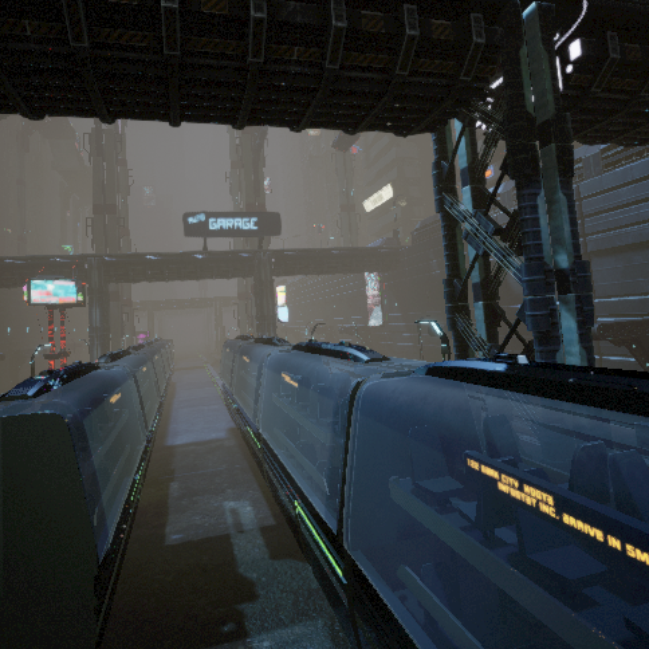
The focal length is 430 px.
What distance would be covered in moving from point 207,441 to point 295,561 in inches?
590

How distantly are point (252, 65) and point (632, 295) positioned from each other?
2133cm

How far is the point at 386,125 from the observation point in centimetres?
955

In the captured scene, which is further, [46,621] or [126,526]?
[126,526]

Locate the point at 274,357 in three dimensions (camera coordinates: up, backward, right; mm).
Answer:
(-1097, -15254, -1830)

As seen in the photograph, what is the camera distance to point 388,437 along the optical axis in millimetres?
7456

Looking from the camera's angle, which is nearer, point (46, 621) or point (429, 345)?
point (46, 621)

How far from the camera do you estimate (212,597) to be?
38.6 ft

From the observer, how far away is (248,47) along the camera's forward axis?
6.52 m

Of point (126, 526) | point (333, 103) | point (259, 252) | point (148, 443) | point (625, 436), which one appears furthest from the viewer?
point (259, 252)

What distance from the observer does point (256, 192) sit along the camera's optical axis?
45.7 metres

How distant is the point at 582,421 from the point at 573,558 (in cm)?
529

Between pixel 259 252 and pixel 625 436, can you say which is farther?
pixel 259 252

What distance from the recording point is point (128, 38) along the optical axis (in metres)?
5.97

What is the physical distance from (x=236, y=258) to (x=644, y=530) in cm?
3459

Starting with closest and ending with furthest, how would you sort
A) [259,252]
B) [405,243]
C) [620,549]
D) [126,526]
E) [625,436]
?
[620,549] → [126,526] → [625,436] → [259,252] → [405,243]

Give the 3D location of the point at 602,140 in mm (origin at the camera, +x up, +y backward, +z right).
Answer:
(5005, -11637, 7436)

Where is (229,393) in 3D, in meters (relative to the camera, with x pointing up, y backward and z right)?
(-3.99, -25.66, -5.70)

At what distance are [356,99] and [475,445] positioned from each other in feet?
22.3

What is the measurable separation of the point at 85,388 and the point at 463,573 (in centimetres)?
1220

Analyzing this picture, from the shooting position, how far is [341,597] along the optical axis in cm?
804

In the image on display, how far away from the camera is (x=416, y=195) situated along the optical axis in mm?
63540

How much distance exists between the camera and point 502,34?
25.4 feet
